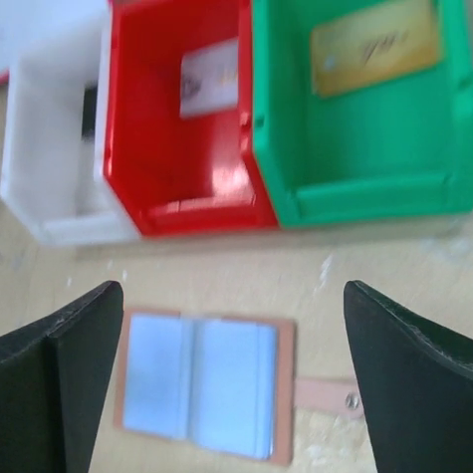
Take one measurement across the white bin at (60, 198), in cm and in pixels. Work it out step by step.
Actual span ≈ 18.2 cm
Opposite edges: (46, 39), (74, 244)
Span in the image = √((74 − 46)² + (244 − 39)²) = 207 px
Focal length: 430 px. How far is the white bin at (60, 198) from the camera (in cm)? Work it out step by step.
Distance from the camera = focal length × actual span / span in the image = 430 × 18.2 / 207 = 37.8 cm
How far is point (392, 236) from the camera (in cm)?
29.6
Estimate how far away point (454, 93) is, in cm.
21.6
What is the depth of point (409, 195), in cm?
25.4
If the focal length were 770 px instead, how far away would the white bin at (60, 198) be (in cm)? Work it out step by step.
Distance from the camera = focal length × actual span / span in the image = 770 × 18.2 / 207 = 67.7 cm
